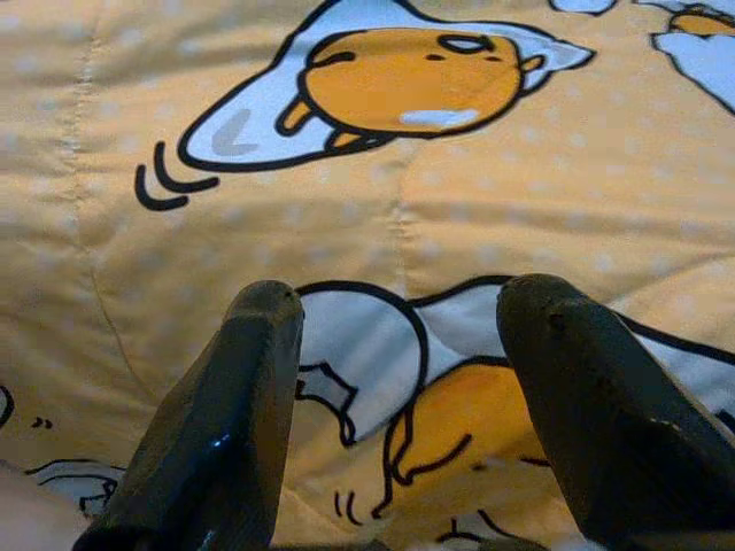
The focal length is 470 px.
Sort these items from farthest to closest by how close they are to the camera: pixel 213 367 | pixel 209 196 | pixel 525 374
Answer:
pixel 209 196, pixel 525 374, pixel 213 367

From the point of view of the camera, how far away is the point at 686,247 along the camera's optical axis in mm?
256

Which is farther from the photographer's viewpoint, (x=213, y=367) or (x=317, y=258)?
(x=317, y=258)

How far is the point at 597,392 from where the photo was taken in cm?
6.7

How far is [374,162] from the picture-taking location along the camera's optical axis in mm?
265

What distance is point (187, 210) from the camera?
260 millimetres

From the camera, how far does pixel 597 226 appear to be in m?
0.257

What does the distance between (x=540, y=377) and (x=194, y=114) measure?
257 mm

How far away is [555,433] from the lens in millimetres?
82

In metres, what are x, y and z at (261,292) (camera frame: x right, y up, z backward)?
(-0.020, -0.003, -0.093)

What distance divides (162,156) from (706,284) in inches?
12.36

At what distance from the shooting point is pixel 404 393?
0.290 m

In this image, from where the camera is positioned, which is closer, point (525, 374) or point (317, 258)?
point (525, 374)

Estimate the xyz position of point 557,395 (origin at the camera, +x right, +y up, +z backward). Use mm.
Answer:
(34, -20, -79)

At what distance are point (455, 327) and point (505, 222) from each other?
0.066m

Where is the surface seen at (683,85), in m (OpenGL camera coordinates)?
(0.236, 0.141, -0.329)

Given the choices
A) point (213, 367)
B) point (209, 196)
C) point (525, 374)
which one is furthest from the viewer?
point (209, 196)

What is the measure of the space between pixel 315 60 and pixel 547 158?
160 millimetres

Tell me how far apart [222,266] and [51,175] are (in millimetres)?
110

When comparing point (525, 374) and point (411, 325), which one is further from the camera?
point (411, 325)

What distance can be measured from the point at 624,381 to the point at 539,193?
0.219m

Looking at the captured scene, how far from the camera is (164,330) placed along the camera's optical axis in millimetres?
292

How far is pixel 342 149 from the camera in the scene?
0.268 meters
